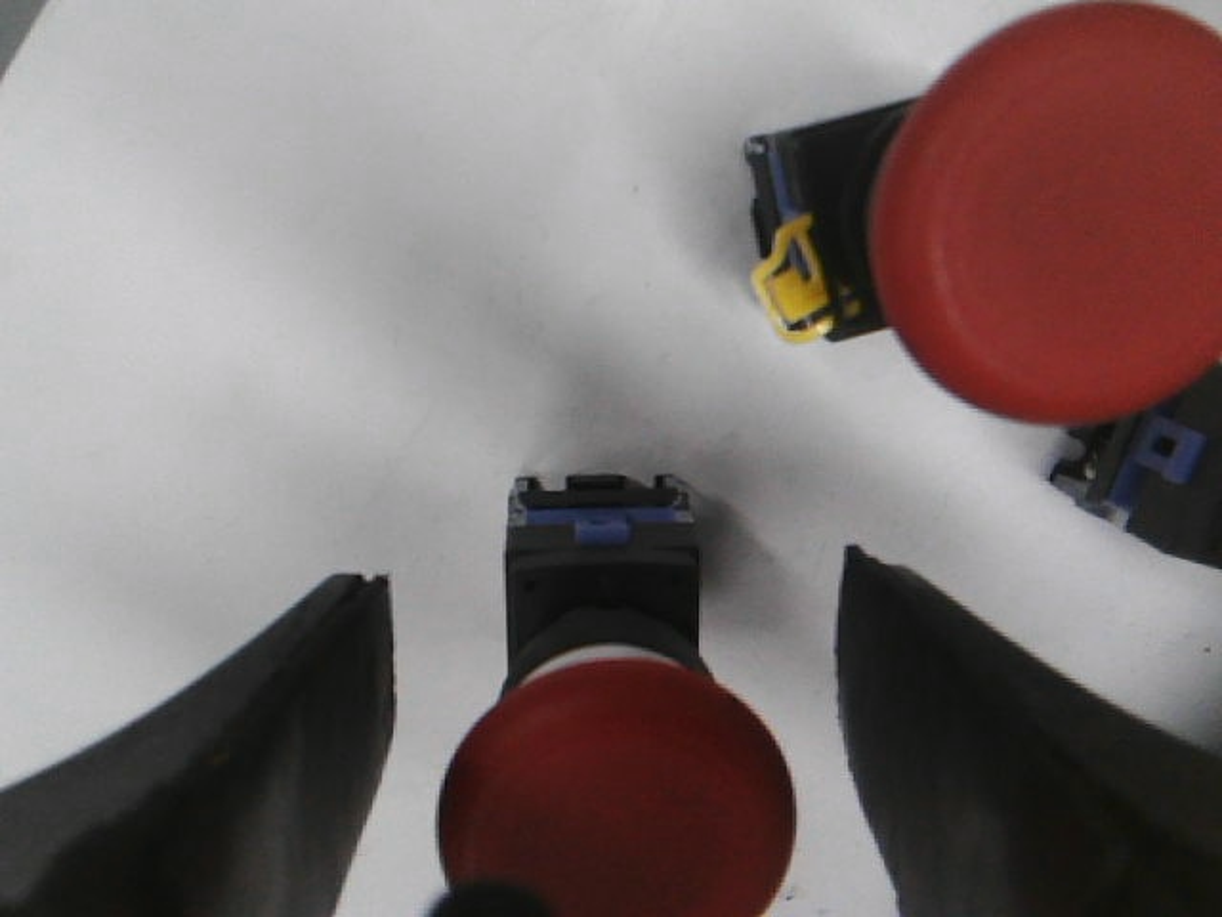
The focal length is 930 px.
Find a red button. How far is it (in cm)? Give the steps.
Location: (621, 788)
Opposite edges: (443, 789), (791, 789)
Span in pixels = 791 - 443 = 348 px
True span ≈ 3.7 cm
Distance from the camera = focal length × true span / span in pixels = 930 × 3.7 / 348 = 9.9 cm
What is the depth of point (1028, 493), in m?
0.174
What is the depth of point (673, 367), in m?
0.166
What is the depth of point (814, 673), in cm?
18.1
